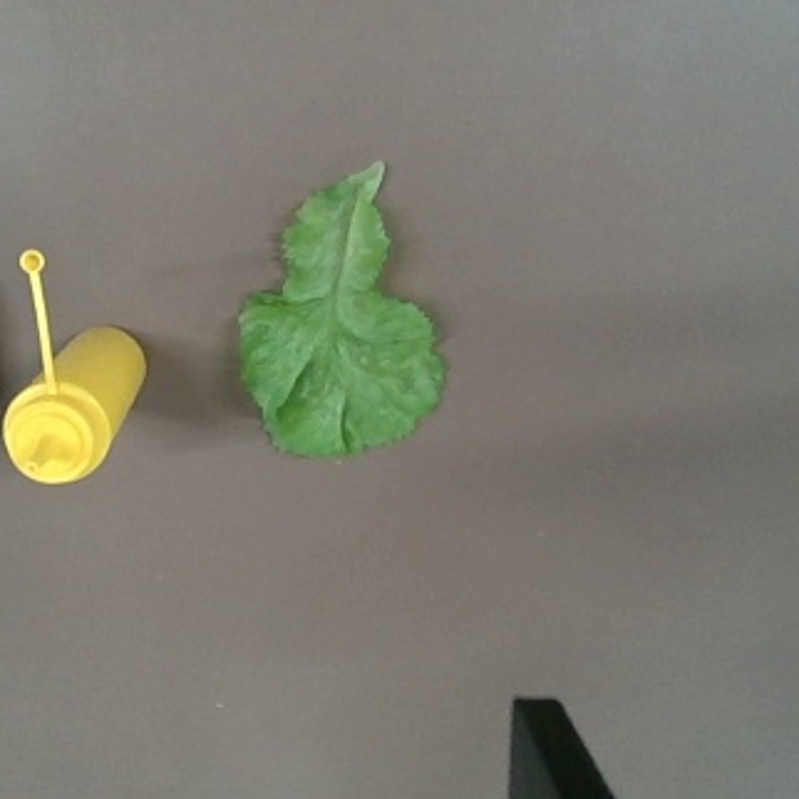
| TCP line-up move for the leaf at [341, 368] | Right by 3.7 cm; up by 1.7 cm. |
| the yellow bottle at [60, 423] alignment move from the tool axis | Left by 9.1 cm; up by 0.8 cm. |
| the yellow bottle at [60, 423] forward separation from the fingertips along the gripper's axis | 25.4 cm. |
